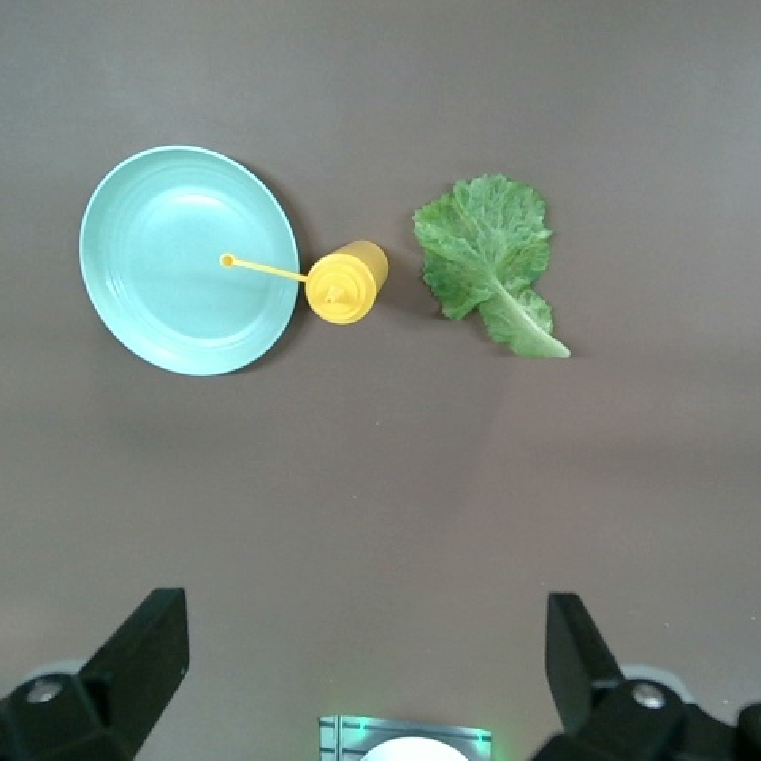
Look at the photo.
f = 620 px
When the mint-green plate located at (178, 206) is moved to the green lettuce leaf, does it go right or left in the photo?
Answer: Right.
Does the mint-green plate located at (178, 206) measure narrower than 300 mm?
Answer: Yep.
